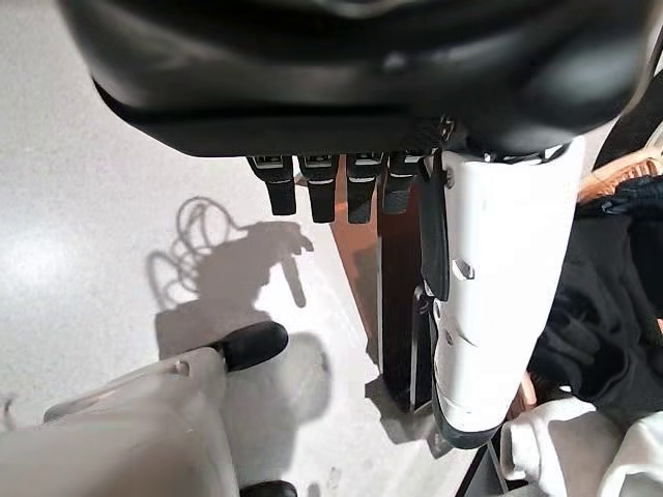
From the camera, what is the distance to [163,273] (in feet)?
1.734

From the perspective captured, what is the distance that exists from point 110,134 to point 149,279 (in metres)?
0.246

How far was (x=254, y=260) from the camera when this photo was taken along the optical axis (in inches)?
22.00

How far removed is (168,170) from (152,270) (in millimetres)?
166

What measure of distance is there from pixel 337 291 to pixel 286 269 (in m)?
0.095

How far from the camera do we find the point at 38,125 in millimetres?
525

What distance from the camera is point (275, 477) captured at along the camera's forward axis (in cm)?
51.7

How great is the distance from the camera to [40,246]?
50.0 centimetres

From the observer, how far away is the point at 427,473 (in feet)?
1.831

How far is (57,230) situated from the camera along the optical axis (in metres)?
0.508

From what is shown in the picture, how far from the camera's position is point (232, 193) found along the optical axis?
0.568 metres

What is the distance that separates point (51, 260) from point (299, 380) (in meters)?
0.419

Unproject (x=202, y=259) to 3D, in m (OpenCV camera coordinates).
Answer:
(-0.222, 0.025, 0.543)

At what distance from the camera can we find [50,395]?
47.5 cm

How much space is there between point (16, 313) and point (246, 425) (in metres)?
0.371

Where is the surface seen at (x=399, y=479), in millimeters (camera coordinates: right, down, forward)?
(97, 386, 548)

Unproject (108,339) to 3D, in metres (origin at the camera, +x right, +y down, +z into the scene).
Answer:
(-0.346, 0.142, 0.501)

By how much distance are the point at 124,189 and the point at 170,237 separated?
104mm
